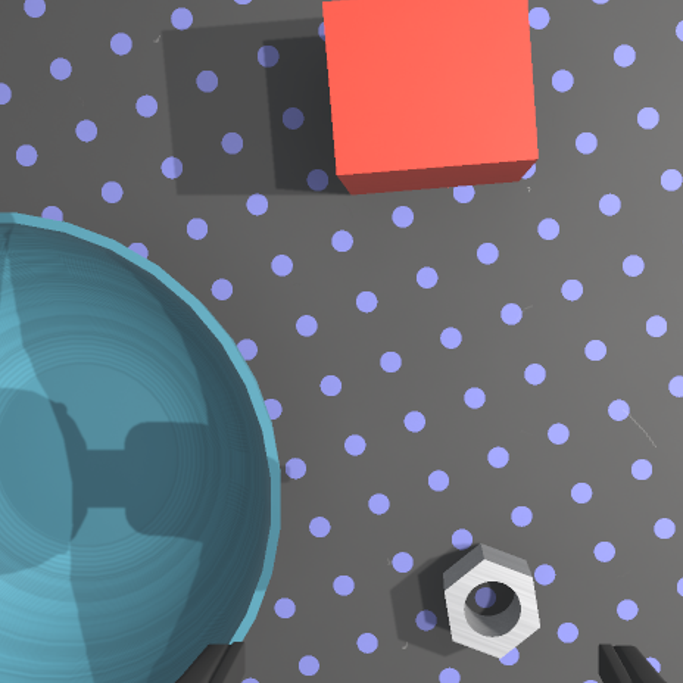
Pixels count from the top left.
In the gripper frame, what is the left/right and up/down move toward the block at pixel x=432, y=89 (inches)? Tell me briefly.
Go 0.1 in to the right and 5.1 in up.
Describe the move, relative to the hand, that would put the fingertips at the spot at x=108, y=339. I need it in inches. Use a full sentence.
Head 4.6 in to the left, 2.0 in up and 5.4 in forward.
Estimate the sideways and vertical offset of the bowl at pixel x=94, y=462 from the gripper's line of sight. I need it in inches. Tell me briefly.
Shift it 4.8 in to the left and 0.1 in up.
Where does the nut at pixel x=501, y=624 sit, left or right, with respect to the gripper? Tell me briefly.
From what I can see, right.
